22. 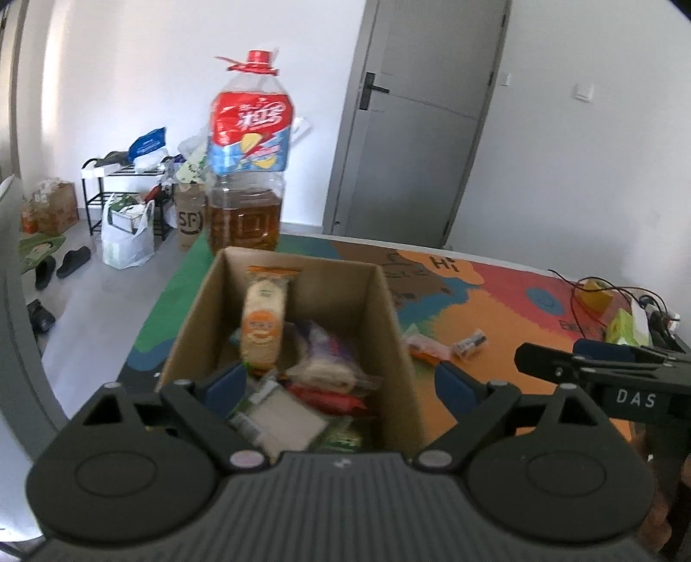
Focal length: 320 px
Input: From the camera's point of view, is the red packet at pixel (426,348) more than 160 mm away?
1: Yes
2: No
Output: 1
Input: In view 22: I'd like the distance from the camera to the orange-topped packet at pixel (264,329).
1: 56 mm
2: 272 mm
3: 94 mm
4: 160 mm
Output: 2
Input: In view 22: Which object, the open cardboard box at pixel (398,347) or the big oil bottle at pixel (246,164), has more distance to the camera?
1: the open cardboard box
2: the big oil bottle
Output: 2
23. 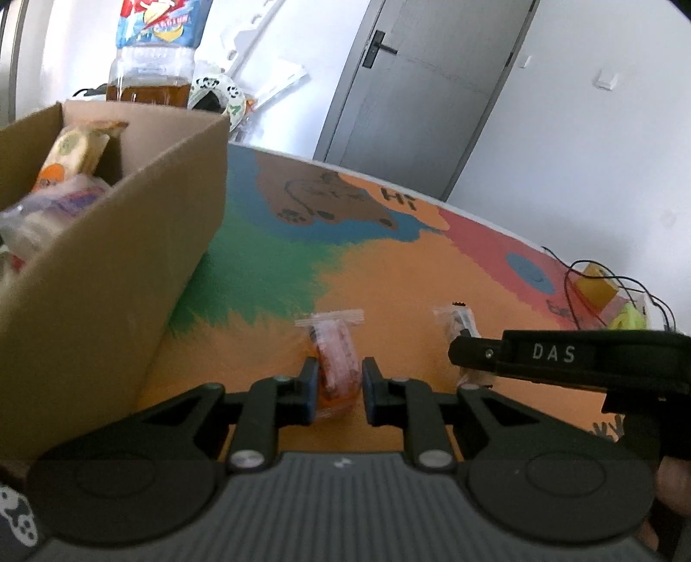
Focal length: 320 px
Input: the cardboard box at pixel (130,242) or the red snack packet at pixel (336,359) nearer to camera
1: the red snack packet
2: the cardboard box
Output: 2
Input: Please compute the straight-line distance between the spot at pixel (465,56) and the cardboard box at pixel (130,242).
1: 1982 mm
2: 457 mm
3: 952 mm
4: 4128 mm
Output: 1
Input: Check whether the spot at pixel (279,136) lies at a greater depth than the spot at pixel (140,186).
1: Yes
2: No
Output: 1
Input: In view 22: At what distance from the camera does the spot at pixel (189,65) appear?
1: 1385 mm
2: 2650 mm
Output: 1
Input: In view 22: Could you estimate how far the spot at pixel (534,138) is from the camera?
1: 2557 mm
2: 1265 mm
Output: 2
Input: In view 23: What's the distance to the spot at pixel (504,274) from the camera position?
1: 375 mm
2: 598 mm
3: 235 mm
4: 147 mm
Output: 1
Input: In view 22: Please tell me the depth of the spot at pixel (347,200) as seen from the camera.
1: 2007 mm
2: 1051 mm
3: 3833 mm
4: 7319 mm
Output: 1
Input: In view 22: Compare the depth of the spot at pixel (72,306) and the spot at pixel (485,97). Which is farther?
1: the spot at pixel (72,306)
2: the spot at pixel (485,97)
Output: 2
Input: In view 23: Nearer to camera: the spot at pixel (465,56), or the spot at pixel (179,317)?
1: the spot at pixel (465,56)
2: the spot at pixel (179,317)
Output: 2
